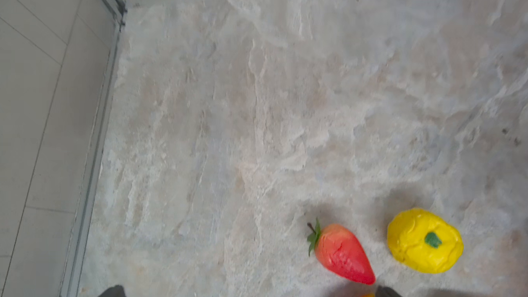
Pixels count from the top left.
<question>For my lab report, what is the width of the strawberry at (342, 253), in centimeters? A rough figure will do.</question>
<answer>5 centimeters.</answer>
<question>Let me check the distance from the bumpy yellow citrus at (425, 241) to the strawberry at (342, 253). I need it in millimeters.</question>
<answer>84 millimeters.</answer>
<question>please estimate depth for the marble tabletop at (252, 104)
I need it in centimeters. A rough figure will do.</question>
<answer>39 centimeters.</answer>
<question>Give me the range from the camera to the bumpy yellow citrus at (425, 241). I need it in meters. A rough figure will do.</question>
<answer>0.27 meters.</answer>
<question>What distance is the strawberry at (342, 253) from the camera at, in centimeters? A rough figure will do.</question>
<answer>28 centimeters.</answer>
